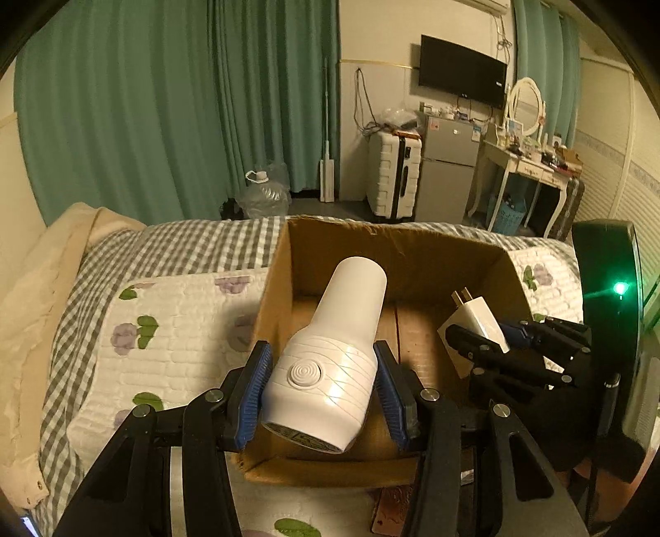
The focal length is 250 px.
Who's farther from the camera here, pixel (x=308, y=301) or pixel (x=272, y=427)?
Pixel (x=308, y=301) is more distant.
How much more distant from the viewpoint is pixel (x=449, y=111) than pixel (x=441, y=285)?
Roughly 96.7 cm farther from the camera.
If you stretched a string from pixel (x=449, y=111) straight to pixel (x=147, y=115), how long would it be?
It's about 174.6 cm.
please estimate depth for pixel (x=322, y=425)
The depth is 7.4 cm.
